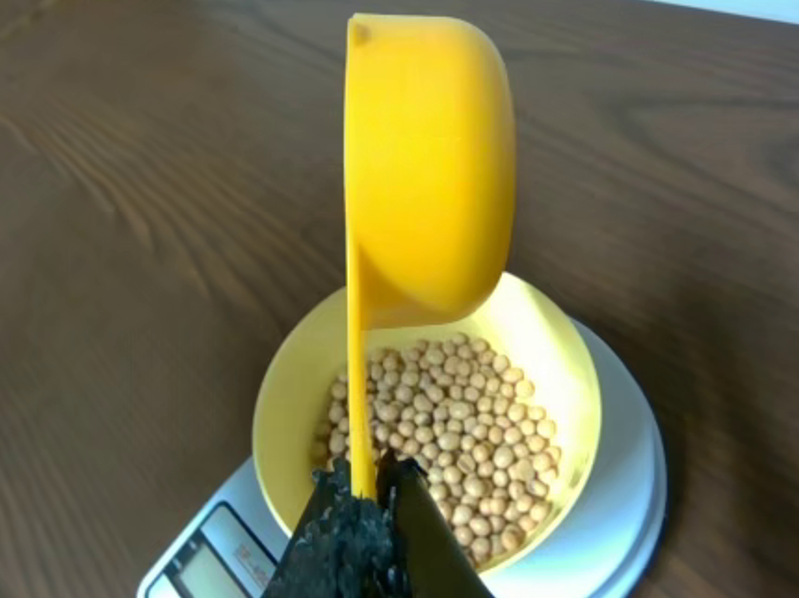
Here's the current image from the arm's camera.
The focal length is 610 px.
- Along the gripper's pointing direction, how far is the fingertip plane from the pale yellow bowl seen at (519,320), in cm?
- 13 centimetres forward.
- Should the TCP slide left or right to align with the pale yellow bowl?
- Right, that's it.
- How far do the fingertips need to slide left or right to match up with the white scale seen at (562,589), in cm?
- Roughly 7 centimetres right.
- in gripper frame, up/down to the yellow scoop, in cm?
- That's 6 centimetres up, gripper frame.
- How far must the jaws travel forward to reach the level of the yellow scoop, in cm?
- 4 centimetres ahead.
- Distance from the jaw tips to the white scale along the approach axis, in cm?
- About 7 centimetres.
- Does reaching the yellow scoop mean moving the hand left or right?
- It's right for the yellow scoop.
